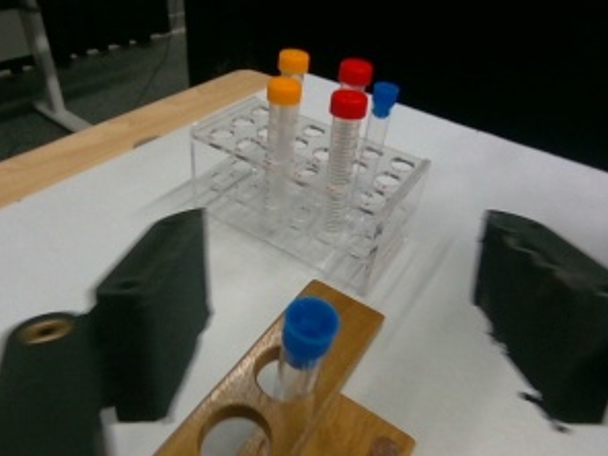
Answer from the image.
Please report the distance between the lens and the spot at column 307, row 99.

Depth: 548 millimeters.

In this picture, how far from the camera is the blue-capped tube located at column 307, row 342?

Around 126 millimeters.

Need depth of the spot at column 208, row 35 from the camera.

It's 1442 millimeters away.

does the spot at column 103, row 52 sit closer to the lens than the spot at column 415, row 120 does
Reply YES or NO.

NO

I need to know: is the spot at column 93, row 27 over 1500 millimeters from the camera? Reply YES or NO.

YES

